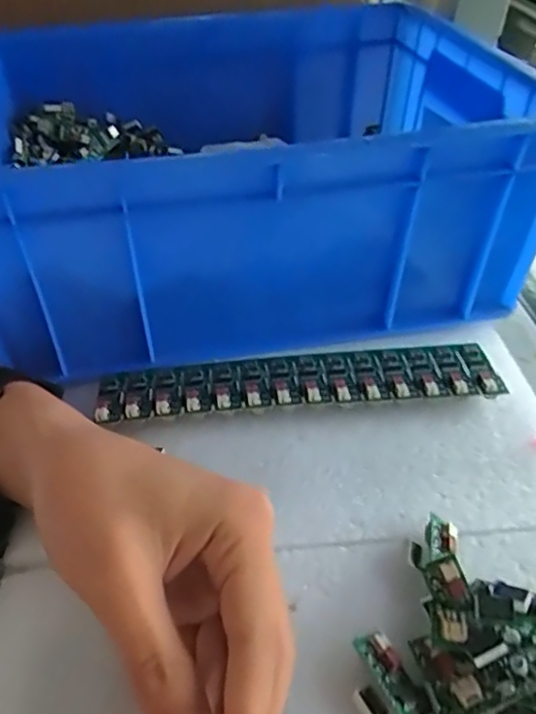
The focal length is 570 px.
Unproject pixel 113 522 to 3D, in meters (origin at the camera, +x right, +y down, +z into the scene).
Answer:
(-0.051, 0.056, 0.183)

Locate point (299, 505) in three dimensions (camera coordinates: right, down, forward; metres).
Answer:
(0.014, 0.071, 0.265)

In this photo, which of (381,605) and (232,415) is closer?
(381,605)

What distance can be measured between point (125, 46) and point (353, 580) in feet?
1.421

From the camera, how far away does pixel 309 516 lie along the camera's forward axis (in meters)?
0.260

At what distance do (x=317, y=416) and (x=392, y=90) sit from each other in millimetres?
332

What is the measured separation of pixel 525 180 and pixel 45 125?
1.099 feet

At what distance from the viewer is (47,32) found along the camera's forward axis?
1.469 feet

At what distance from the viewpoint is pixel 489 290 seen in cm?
37.1

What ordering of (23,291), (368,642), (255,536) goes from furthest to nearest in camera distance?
(23,291), (368,642), (255,536)

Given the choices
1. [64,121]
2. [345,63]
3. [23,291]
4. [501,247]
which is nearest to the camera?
[23,291]

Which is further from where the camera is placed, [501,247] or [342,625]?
[501,247]

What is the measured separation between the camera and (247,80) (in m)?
0.486

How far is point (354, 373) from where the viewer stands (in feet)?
1.056

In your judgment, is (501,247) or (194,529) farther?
(501,247)

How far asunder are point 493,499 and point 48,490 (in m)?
0.200

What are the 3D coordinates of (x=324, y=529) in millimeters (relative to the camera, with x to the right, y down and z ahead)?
(25, 79, 254)

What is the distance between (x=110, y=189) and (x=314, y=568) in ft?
0.635

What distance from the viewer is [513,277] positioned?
14.42 inches

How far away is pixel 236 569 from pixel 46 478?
7.7 centimetres

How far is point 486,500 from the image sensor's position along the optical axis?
27.0 cm

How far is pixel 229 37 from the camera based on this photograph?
471 millimetres

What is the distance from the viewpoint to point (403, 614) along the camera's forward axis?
0.730ft
